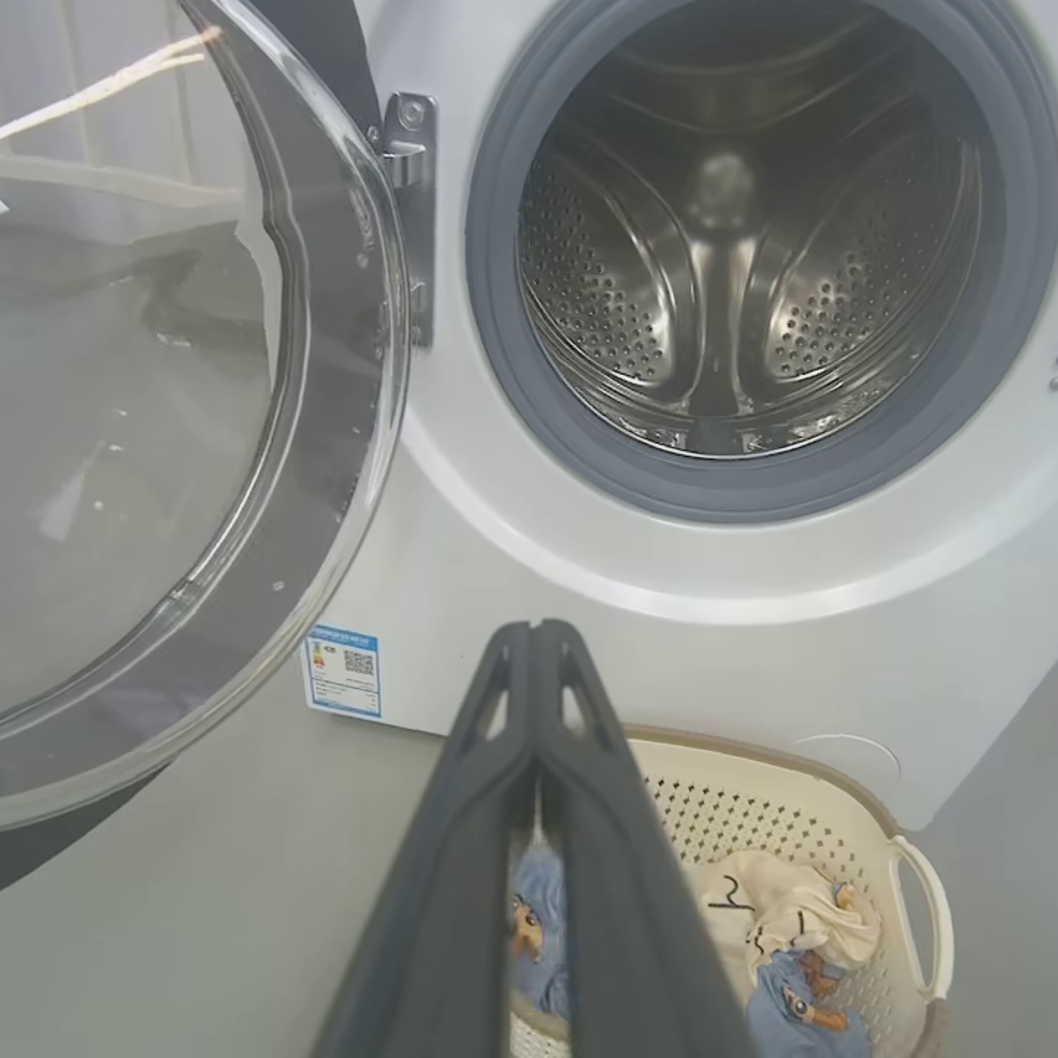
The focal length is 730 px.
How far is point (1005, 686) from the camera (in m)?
0.513
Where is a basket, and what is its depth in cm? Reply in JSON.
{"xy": [742, 798], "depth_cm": 54.9}
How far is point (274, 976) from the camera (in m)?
0.479
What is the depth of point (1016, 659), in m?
0.498
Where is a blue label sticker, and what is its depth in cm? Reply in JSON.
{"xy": [344, 651], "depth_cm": 57.9}
